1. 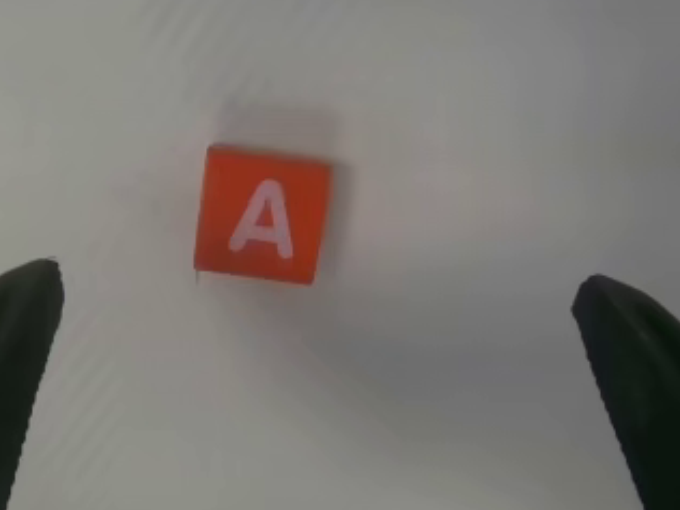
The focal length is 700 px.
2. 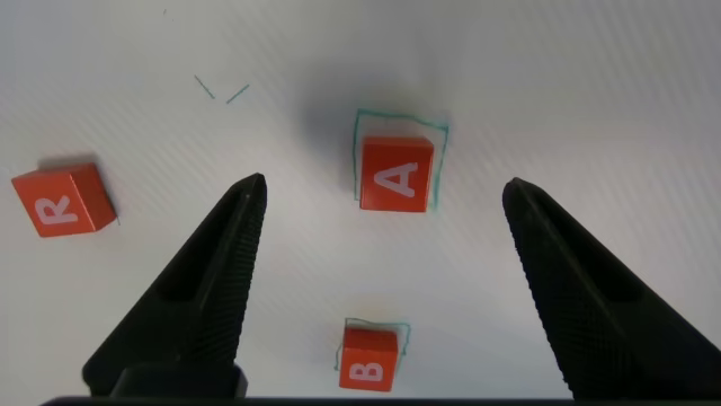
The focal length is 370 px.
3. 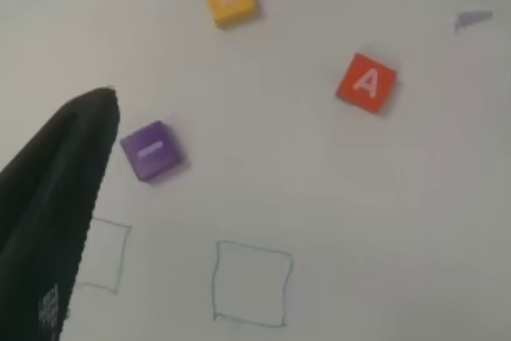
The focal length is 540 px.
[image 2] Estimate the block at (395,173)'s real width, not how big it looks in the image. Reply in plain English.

The span of the block at (395,173) from edge to edge is 1.1 in.

